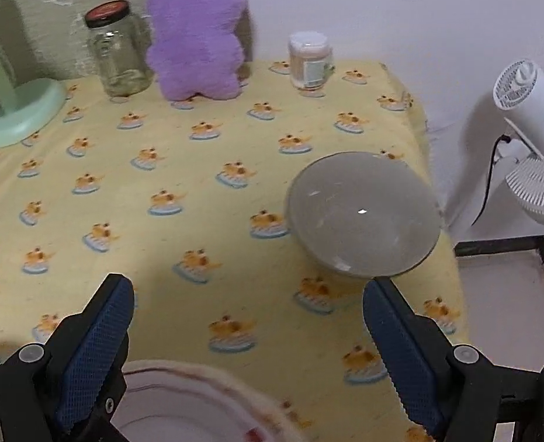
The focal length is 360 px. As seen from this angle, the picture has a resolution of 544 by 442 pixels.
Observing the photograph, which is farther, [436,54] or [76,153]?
[436,54]

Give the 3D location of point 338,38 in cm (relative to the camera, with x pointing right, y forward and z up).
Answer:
(11.2, 52.7, 29.5)

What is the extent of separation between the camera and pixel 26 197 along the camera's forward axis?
1.311ft

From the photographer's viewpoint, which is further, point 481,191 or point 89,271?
point 481,191

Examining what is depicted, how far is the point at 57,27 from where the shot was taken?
0.484 metres

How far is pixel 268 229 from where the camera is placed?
1.199ft

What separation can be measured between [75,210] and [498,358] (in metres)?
1.199

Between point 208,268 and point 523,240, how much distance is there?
1233 mm

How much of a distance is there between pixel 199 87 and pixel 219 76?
0.036 meters

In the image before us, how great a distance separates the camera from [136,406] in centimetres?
22.8

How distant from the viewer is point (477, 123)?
660 mm

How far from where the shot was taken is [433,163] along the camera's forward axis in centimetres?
75.9

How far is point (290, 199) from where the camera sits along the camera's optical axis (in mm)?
298

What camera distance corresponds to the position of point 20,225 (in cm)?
37.4

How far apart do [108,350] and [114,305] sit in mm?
14

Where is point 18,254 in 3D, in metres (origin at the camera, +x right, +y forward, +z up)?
(-0.297, 0.350, -0.047)

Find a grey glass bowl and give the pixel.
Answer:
(364, 215)

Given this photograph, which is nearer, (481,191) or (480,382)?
(480,382)

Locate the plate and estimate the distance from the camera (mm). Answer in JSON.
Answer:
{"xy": [216, 439], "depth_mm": 223}
